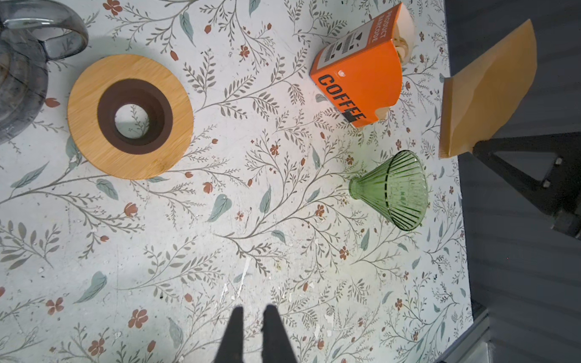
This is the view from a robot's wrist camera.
Measure the orange filter box at (357,73) to pixel (259,335), straight line. (in m)
0.310 m
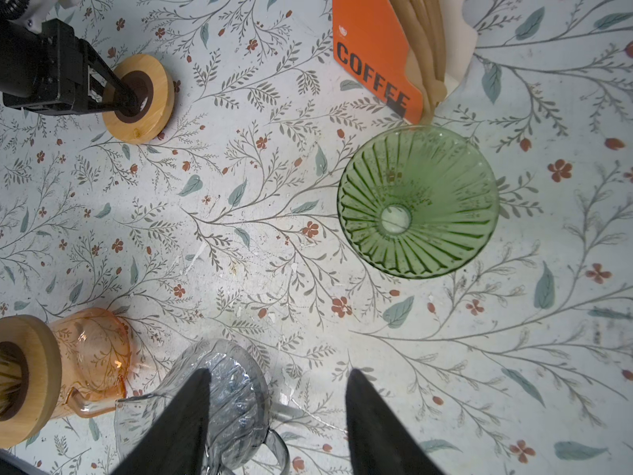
Measure the orange COFFEE box at (367,61) to the worktop at (281,247), straight line. (in m)
0.179 m
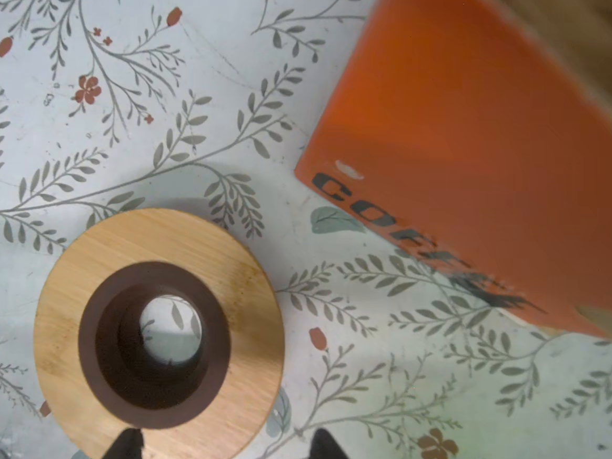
Measure pixel (389,82) to the orange box at (492,157), straight line. (in m)
0.022 m
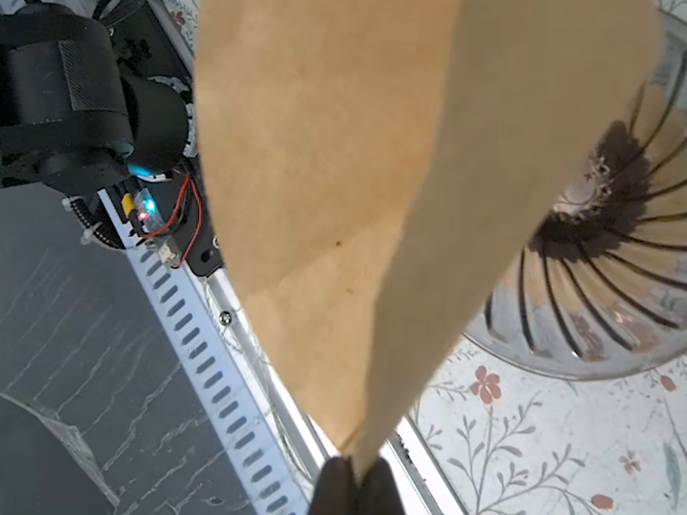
Measure pixel (232,334) to pixel (129,83), straight line. (in m)
0.171 m
